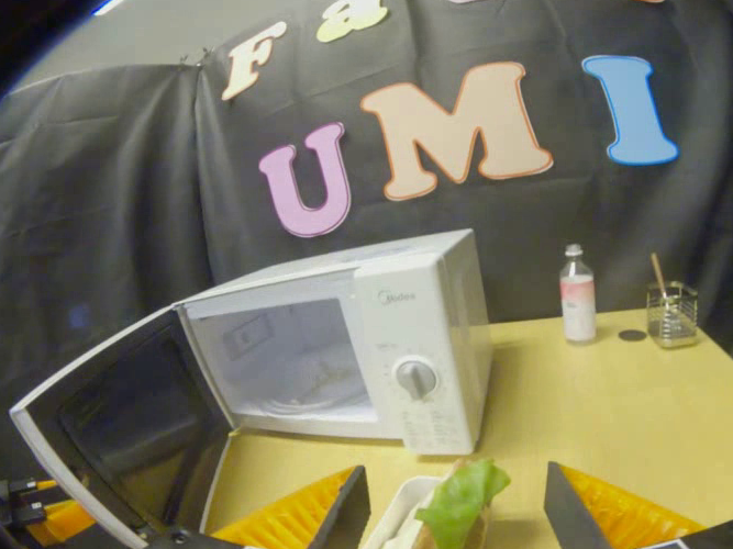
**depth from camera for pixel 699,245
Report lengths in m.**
0.485 metres

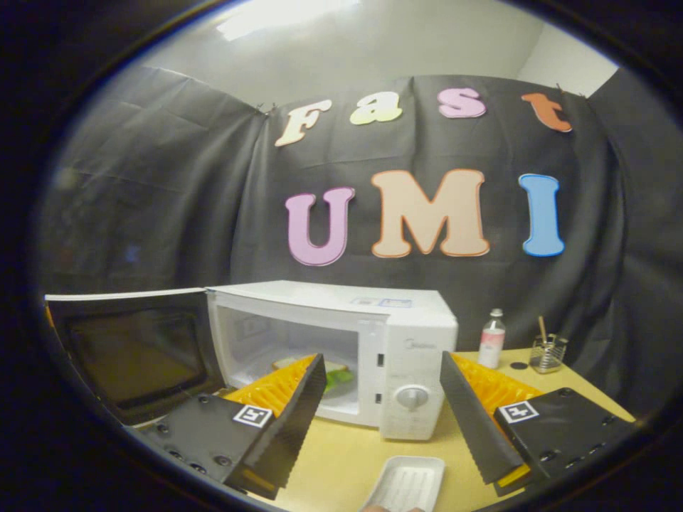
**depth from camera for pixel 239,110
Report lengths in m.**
0.911 metres

